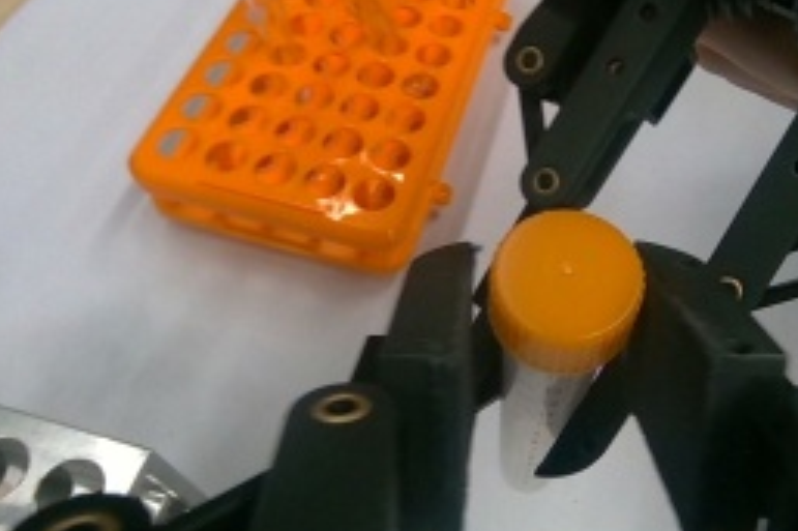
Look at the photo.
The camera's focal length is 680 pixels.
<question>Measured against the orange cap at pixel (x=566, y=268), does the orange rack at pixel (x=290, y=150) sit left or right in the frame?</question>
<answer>left</answer>
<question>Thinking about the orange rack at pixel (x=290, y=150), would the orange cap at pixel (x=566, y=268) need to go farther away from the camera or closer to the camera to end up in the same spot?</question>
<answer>farther</answer>
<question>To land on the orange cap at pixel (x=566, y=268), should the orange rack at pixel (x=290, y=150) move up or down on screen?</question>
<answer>down</answer>
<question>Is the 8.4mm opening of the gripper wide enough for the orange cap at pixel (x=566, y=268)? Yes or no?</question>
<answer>no</answer>
